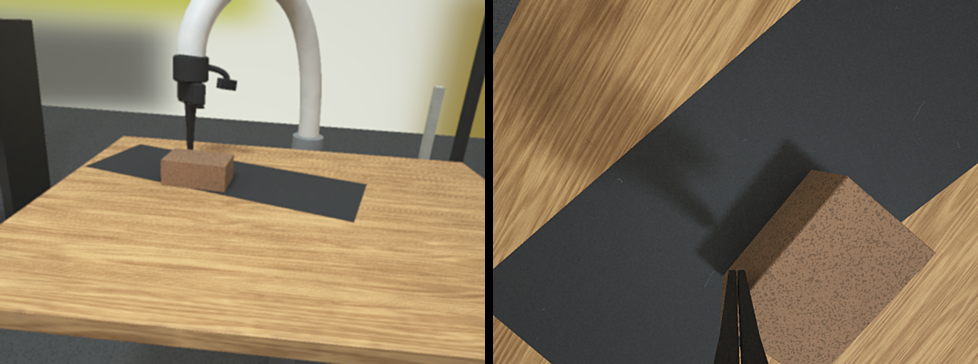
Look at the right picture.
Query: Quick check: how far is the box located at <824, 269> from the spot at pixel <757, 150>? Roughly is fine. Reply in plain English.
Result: The straight-line distance between the box located at <824, 269> and the spot at pixel <757, 150> is 11 centimeters.
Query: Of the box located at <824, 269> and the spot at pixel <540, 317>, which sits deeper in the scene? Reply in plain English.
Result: Given the box located at <824, 269> and the spot at pixel <540, 317>, the farther one from the lens is the spot at pixel <540, 317>.
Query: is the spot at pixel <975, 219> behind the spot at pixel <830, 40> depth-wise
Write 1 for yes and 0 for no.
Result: 1
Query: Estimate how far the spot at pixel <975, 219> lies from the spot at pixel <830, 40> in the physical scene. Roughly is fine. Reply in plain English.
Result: The spot at pixel <975, 219> lies at a distance from the spot at pixel <830, 40> of about 22 centimeters.
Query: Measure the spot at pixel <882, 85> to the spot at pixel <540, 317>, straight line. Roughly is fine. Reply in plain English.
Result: The actual distance between the spot at pixel <882, 85> and the spot at pixel <540, 317> is close to 38 centimeters.
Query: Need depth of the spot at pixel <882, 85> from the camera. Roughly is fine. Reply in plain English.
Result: From where the picture was taken, the spot at pixel <882, 85> is about 17 centimeters away.
